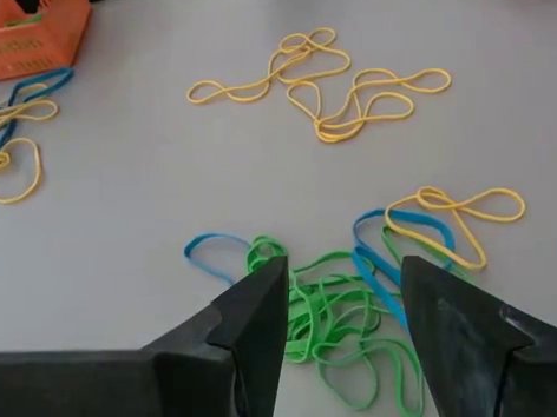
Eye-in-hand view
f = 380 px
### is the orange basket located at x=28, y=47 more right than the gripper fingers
nope

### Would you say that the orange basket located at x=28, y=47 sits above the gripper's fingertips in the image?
yep

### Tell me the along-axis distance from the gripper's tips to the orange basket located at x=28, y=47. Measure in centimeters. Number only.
32.1

